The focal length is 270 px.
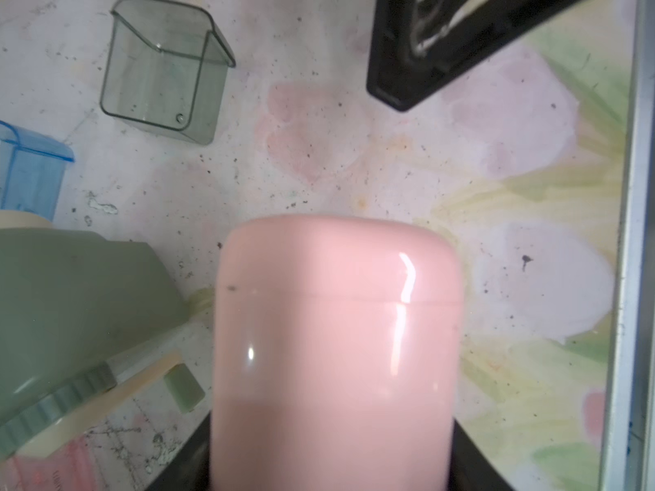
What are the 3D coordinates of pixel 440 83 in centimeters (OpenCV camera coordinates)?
(3.1, -4.2, 7.5)

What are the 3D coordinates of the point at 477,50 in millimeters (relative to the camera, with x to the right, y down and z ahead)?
(37, -45, 67)

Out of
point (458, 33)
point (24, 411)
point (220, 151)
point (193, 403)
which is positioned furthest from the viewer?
point (220, 151)

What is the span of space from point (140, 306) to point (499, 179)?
188mm

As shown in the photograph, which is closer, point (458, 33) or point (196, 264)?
point (458, 33)

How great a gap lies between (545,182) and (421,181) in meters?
0.07

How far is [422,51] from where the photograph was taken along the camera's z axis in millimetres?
72

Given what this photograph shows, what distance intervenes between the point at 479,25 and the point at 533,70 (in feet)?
0.40

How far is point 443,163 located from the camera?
151 mm

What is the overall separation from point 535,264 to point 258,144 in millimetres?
164

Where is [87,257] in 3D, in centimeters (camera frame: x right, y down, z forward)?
(-10.1, 0.5, 11.5)

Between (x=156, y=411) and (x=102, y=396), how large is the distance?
6.9 centimetres

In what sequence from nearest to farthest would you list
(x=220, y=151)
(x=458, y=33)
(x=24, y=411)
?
(x=458, y=33)
(x=24, y=411)
(x=220, y=151)

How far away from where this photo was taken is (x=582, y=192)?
14.5 cm

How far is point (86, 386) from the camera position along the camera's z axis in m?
0.10

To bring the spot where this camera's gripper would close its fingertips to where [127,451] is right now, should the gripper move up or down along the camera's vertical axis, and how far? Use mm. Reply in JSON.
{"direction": "down", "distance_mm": 64}

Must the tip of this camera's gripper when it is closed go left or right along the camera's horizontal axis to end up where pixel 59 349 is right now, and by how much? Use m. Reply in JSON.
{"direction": "left", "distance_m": 0.087}

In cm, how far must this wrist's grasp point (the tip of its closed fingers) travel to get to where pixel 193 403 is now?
7.5

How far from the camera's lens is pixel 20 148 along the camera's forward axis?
0.14 m

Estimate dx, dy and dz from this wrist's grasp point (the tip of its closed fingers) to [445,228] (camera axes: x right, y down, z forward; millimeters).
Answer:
(64, -57, 54)

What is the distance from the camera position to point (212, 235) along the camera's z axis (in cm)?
16.0

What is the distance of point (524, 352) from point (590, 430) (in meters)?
0.05

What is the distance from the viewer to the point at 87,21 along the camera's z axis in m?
0.17

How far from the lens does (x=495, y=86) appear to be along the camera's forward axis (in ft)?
0.49

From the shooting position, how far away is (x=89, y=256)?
0.12 meters

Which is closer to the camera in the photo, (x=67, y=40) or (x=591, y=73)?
(x=591, y=73)

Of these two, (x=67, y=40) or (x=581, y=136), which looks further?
(x=67, y=40)
